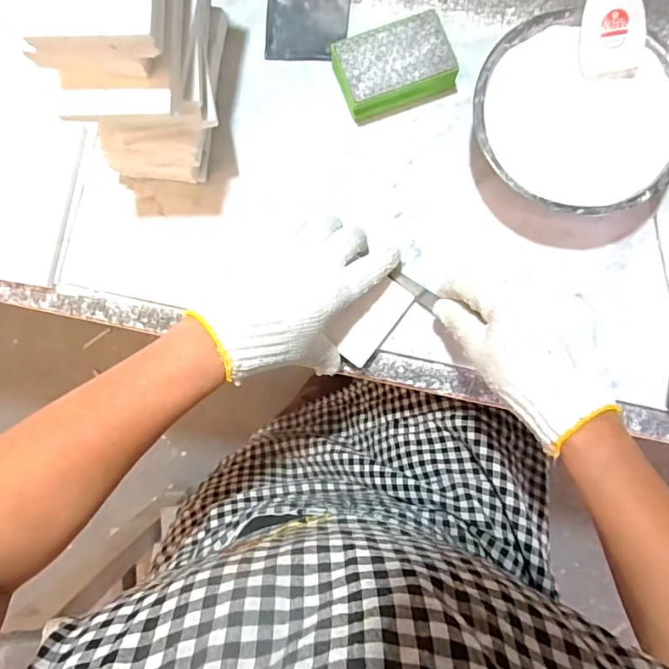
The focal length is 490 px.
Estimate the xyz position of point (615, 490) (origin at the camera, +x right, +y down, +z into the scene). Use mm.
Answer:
(163, 90, 287)

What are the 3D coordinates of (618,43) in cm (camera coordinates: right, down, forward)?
(21.9, -22.5, 38.1)

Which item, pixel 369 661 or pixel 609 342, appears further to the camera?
pixel 609 342

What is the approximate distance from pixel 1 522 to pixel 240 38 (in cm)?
42.8

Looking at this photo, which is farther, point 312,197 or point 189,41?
point 312,197

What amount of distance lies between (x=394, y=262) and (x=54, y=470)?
10.60 inches

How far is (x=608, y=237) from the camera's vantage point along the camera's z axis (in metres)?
0.42

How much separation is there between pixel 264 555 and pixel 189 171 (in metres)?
0.31

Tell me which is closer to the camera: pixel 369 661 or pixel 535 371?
pixel 369 661

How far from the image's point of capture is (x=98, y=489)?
0.940 feet

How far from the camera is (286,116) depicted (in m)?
0.44

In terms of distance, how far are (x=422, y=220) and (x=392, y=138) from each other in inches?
3.14

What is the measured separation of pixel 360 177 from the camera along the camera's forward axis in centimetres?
43.0

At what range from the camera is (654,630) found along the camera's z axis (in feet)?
0.89

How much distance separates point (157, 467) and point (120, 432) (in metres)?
0.98

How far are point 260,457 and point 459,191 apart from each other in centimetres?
35.7

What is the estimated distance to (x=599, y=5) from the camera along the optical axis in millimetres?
375

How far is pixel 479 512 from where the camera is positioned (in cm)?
42.0

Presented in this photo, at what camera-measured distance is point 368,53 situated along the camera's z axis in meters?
0.41

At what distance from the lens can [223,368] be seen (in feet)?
1.02

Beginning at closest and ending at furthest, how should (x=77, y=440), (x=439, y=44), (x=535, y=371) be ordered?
(x=77, y=440) < (x=535, y=371) < (x=439, y=44)

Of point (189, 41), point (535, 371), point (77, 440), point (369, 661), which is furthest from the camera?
point (189, 41)

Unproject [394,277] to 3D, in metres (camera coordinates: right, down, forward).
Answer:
(0.050, -0.048, 0.410)
